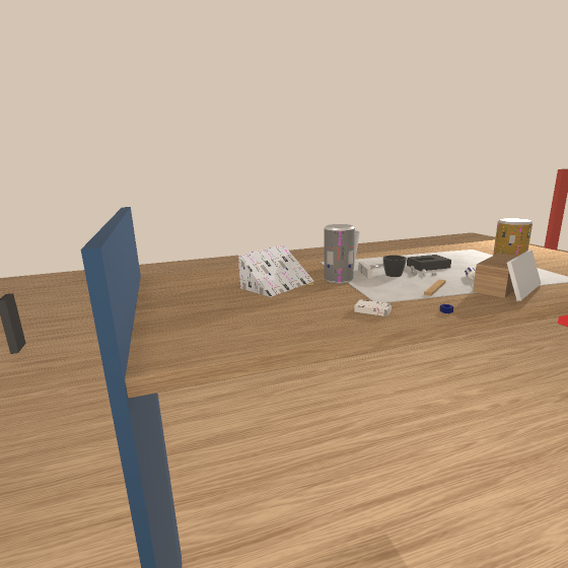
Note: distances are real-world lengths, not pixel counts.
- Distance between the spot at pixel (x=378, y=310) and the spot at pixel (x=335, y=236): 21.6cm
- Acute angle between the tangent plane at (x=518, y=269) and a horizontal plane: 70 degrees
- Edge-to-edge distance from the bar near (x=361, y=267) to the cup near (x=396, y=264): 3.2cm
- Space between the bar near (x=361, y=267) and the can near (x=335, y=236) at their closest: 3.3cm
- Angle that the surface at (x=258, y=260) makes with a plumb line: 52 degrees
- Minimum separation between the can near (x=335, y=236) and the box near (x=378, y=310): 13.7cm
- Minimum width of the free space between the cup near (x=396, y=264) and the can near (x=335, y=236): 7.6cm
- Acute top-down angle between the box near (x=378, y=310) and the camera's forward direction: 63 degrees
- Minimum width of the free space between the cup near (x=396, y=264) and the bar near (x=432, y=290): 8.1cm
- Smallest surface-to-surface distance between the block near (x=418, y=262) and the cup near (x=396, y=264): 5.1cm
